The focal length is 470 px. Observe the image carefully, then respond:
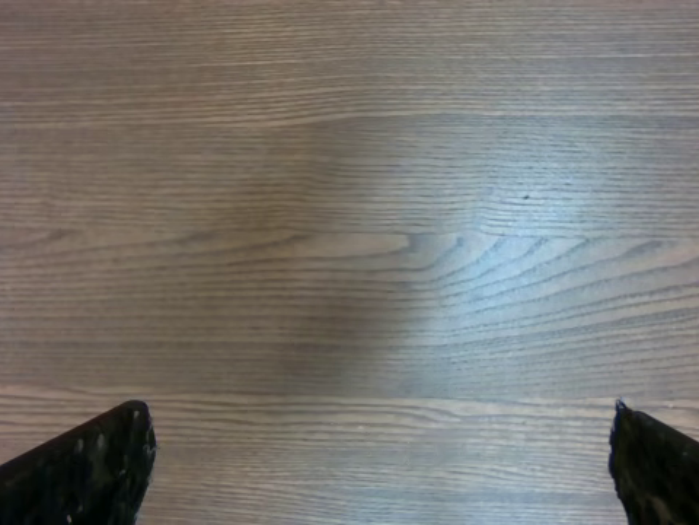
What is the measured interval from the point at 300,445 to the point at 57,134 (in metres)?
0.301

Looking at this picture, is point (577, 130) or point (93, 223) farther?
point (93, 223)

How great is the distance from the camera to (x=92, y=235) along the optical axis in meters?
0.377

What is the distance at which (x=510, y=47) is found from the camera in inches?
13.36

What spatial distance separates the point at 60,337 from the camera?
15.06 inches

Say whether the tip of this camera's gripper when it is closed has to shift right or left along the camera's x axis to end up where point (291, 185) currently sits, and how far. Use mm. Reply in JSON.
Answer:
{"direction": "left", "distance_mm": 49}

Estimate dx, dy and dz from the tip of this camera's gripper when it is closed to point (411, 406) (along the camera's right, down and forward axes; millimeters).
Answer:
(40, 75, 260)

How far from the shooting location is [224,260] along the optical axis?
1.203 ft

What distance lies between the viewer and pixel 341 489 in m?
0.363

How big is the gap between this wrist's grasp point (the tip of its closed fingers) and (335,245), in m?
0.267

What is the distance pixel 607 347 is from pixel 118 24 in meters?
0.442

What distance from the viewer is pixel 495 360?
0.347 metres

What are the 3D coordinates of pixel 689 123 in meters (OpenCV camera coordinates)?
(0.251, -0.103, 0.327)

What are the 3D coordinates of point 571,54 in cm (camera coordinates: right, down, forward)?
(16.4, -15.3, 33.5)

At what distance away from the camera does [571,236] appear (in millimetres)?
338

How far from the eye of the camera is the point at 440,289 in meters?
0.350

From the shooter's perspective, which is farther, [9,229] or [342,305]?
[9,229]

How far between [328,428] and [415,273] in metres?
0.135

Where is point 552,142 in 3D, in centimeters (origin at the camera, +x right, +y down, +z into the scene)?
(15.0, -8.9, 33.8)

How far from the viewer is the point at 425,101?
0.347m

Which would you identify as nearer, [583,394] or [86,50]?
[583,394]

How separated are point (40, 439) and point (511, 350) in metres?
0.372

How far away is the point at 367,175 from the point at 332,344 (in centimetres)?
12.9

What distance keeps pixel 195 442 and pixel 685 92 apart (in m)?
0.453

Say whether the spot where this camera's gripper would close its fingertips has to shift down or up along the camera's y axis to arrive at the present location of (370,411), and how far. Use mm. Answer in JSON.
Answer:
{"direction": "down", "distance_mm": 79}
